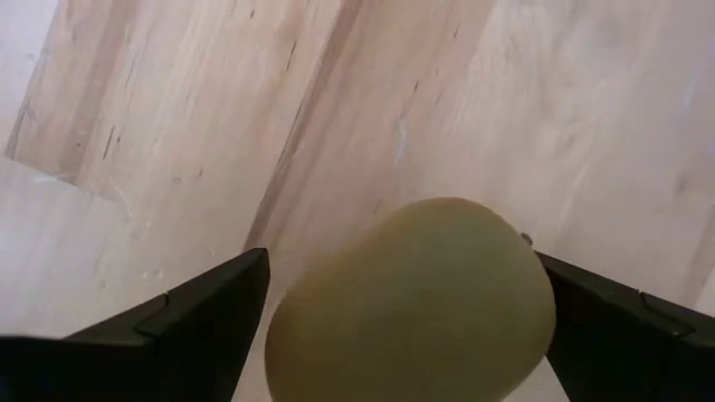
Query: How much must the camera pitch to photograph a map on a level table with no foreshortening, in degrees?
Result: 4 degrees
